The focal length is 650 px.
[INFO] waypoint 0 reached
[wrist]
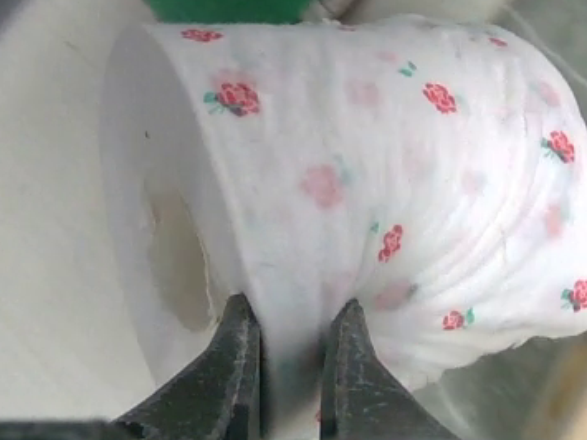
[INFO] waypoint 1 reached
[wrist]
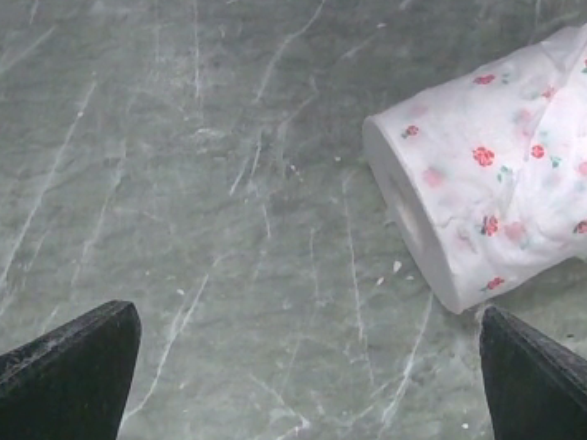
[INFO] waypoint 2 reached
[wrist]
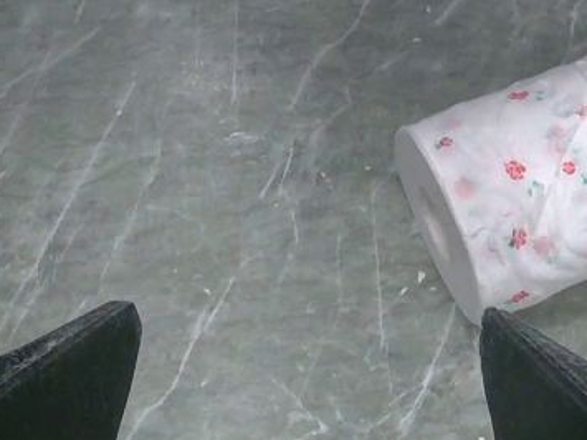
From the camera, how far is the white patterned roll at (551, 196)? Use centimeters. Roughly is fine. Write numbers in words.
Twenty-eight centimetres.
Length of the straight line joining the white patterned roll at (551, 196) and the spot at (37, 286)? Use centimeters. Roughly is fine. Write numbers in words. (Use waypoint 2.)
Twenty-nine centimetres.
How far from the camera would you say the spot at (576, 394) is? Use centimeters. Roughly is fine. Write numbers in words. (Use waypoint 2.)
Nine centimetres.
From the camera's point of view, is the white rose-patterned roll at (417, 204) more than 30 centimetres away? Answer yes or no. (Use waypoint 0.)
No.
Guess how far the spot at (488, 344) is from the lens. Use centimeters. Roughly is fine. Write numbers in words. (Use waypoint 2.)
Fourteen centimetres.
